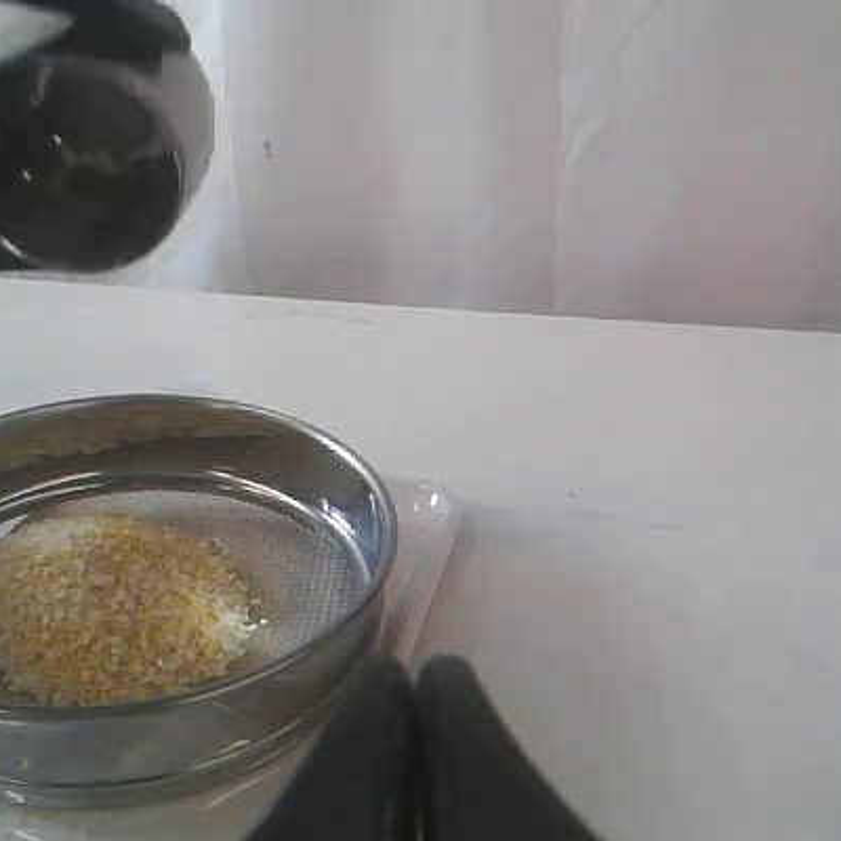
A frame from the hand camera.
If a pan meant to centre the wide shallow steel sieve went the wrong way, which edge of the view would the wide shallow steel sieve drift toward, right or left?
left

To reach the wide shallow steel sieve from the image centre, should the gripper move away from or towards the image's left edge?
towards

